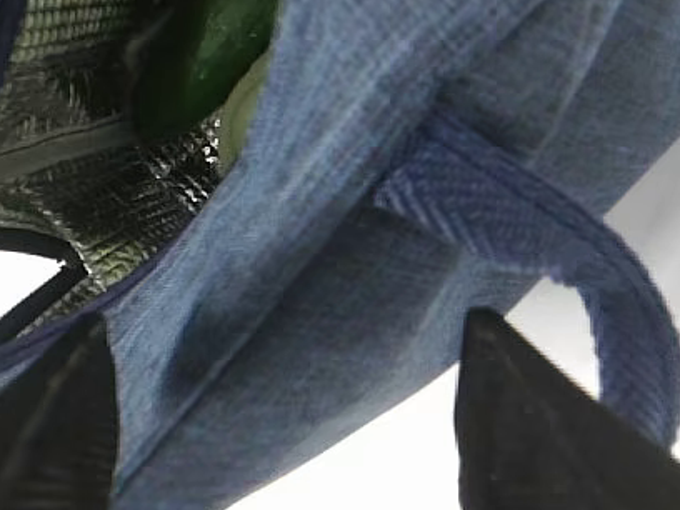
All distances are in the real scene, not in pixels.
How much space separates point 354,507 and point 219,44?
0.185m

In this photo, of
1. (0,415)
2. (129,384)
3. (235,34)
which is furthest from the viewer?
(235,34)

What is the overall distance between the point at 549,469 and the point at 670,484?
11 mm

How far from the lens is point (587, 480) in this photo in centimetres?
8.0

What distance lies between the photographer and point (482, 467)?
0.351ft

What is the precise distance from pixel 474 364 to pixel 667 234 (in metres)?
0.173

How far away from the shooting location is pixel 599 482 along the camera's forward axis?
0.079 m

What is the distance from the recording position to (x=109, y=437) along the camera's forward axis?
0.114m

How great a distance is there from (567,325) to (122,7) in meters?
0.175

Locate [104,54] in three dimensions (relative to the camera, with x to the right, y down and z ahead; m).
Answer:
(-0.073, -0.062, 0.248)

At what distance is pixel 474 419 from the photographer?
109 mm

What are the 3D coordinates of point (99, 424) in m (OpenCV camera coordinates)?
(-0.032, 0.022, 0.109)

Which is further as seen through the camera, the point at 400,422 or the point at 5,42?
the point at 400,422

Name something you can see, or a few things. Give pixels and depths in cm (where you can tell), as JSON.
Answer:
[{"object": "side wall", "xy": [284, 329]}, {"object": "dark green cucumber", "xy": [225, 12], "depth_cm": 24.3}, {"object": "loop handle", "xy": [584, 260]}]

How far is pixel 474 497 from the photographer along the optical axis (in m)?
0.112

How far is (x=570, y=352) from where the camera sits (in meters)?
0.278

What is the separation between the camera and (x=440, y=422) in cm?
30.4

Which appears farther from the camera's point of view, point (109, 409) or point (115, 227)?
point (115, 227)
